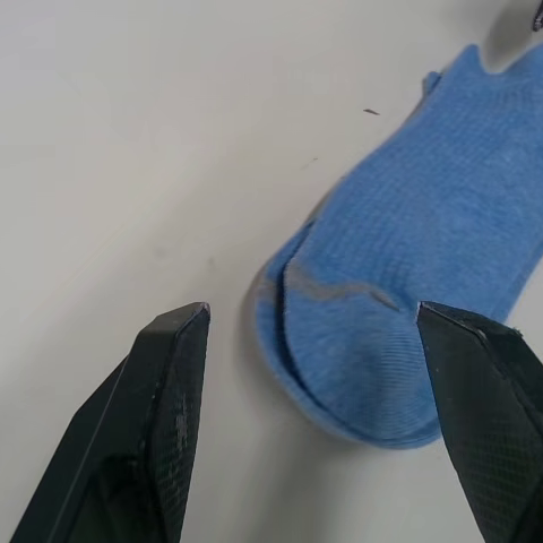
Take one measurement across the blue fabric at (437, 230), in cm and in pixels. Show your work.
Physical span ≈ 7.7 cm
Edge pixels: (354, 169), (519, 290)
Span in the image = √((519 - 354)² + (290 - 169)²) = 205 px
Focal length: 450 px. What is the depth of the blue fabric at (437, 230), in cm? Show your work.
Depth = focal length · physical span / span in the image = 450 · 7.7 / 205 = 16.9 cm
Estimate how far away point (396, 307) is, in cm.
14.0
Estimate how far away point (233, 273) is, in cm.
14.7
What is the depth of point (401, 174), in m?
0.173
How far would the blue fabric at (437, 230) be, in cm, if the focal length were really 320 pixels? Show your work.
Depth = focal length · physical span / span in the image = 320 · 7.7 / 205 = 12.0 cm
